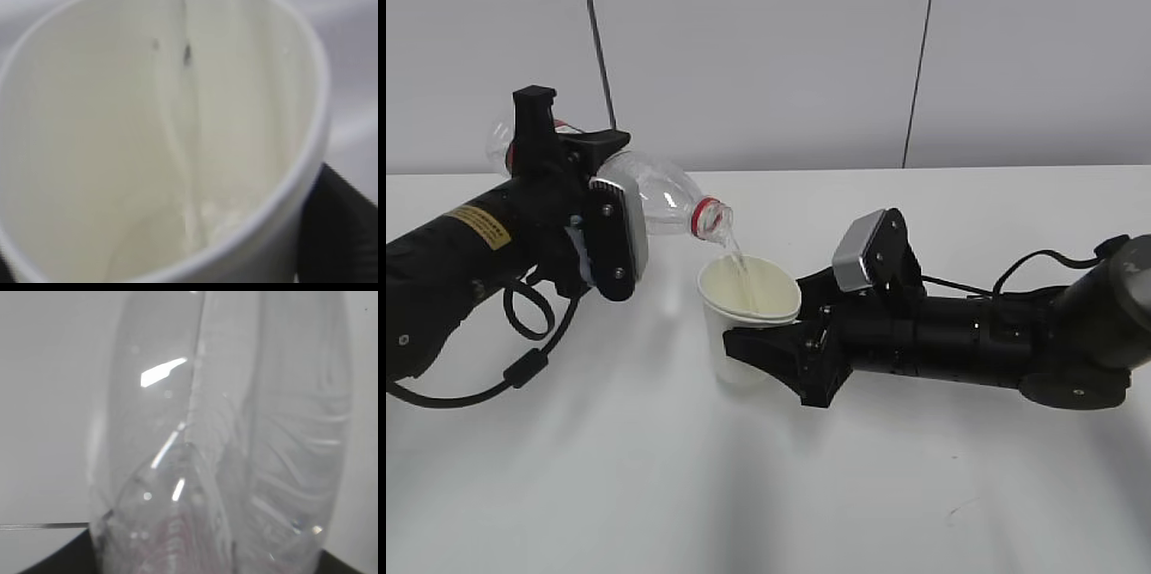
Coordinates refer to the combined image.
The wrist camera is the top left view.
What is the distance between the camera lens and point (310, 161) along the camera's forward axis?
8.9 cm

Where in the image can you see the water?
[180, 93]

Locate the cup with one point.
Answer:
[162, 163]

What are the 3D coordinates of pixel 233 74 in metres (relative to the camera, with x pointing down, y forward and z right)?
(-0.018, 0.130, 0.012)

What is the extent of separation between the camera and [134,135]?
0.142 meters

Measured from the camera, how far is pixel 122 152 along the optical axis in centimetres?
14.1

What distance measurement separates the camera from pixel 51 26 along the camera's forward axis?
10.8cm

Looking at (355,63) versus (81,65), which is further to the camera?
(355,63)

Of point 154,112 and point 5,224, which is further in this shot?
point 154,112

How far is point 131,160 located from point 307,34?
0.216 feet

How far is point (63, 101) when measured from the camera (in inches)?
4.58

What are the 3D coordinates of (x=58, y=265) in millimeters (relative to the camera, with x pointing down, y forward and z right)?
(27, 112, -28)

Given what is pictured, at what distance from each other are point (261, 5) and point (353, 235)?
54 mm

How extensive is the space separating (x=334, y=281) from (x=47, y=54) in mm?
75

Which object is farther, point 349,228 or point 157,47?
point 157,47

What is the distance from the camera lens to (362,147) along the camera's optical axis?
265 millimetres

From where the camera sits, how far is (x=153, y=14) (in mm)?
121

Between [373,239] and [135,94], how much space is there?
0.072 metres

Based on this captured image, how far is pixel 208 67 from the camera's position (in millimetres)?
132
